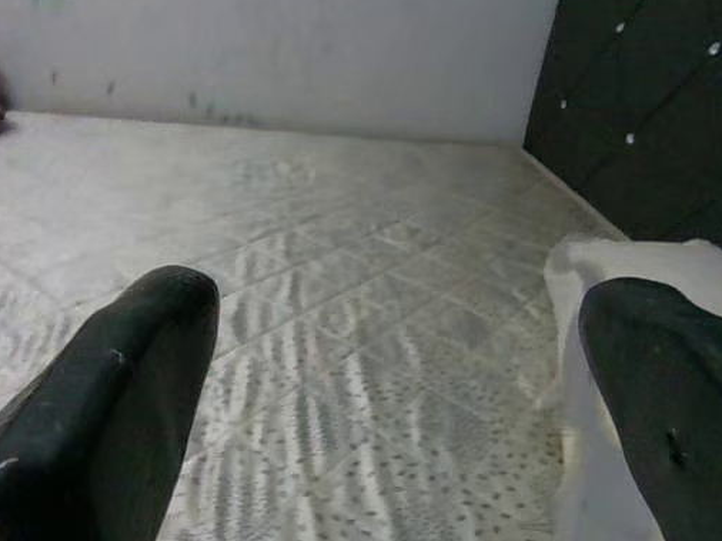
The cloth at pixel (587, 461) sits 49.5 cm from the camera.
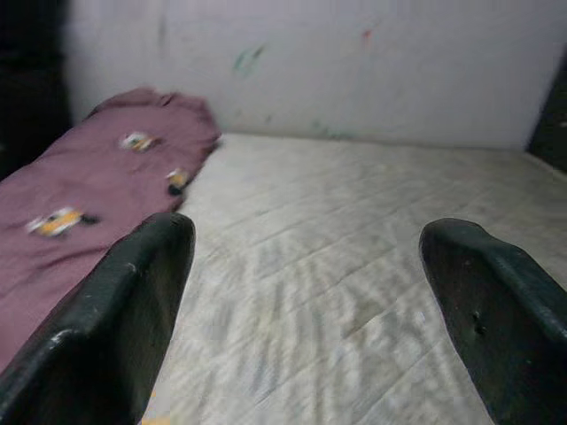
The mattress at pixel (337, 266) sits 70.1 cm from the camera.
